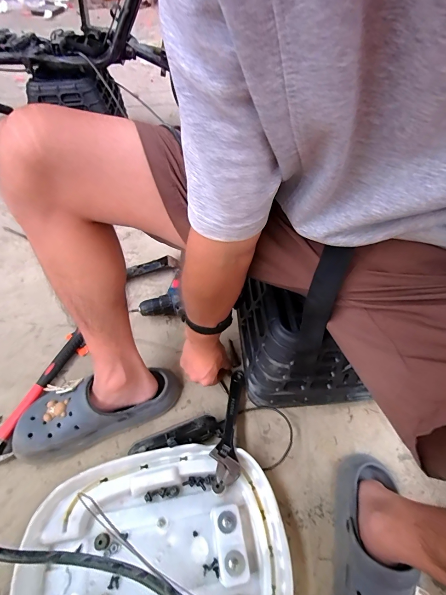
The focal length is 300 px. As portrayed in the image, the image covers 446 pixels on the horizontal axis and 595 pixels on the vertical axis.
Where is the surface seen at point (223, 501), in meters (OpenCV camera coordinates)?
(0.000, 0.323, 0.469)

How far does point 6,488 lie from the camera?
1.582 feet

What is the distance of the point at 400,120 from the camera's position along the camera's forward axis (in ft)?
0.647

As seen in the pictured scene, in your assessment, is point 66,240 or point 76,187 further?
point 66,240

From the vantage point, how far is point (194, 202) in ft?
0.839

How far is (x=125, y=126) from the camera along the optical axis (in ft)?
1.054

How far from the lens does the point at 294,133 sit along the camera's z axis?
0.627ft

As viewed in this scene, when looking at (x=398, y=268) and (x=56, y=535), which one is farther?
(x=56, y=535)

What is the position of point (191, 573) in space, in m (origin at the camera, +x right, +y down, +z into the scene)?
(-0.046, 0.394, 0.423)

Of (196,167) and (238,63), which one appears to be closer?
(238,63)

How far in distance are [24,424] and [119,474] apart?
0.177 m

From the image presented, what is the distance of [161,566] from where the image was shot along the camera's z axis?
1.400 feet

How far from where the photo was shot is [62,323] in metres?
0.644

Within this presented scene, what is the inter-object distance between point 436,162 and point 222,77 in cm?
15.9

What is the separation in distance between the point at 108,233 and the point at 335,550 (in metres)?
0.557

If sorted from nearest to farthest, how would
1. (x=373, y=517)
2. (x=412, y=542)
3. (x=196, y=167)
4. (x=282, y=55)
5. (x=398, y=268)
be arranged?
(x=282, y=55) < (x=196, y=167) < (x=398, y=268) < (x=412, y=542) < (x=373, y=517)

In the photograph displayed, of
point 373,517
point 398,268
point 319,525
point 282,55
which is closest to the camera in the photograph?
point 282,55

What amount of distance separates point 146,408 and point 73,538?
198mm

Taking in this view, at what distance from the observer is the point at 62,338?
2.071ft

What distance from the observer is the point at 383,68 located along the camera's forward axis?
181 millimetres

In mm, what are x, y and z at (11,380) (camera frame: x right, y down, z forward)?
(-416, 163, 584)

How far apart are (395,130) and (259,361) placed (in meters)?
0.350
